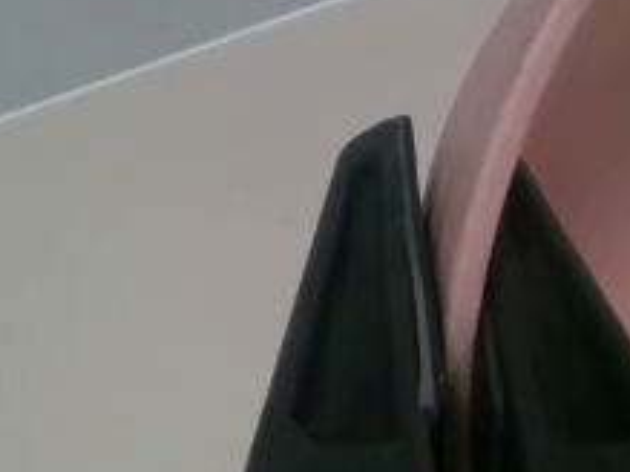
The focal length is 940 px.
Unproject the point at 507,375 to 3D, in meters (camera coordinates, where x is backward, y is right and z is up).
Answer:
(-0.079, 0.016, -0.012)

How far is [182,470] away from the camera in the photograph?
1.298ft

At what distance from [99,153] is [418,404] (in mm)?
511

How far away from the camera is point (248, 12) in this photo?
63.6cm

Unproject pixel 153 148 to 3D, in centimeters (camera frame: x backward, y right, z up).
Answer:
(-56.6, -9.7, 5.3)

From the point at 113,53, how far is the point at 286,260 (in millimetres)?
210

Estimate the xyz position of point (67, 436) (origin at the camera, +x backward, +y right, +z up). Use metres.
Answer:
(-0.413, -0.108, -0.087)

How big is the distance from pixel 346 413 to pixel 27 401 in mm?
383

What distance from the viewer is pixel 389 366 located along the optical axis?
7.8 cm

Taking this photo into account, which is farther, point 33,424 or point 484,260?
point 33,424

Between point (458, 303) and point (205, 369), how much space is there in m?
0.359

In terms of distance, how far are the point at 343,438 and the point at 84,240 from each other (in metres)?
0.452

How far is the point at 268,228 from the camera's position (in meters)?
0.505

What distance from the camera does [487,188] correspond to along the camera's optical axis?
8.6 centimetres

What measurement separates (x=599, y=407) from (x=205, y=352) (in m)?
0.376

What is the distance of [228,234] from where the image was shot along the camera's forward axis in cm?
50.3

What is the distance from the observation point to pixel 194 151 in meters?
0.562

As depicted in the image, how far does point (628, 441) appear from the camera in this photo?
72 mm

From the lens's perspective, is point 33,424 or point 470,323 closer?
point 470,323

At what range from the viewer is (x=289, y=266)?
1.587ft
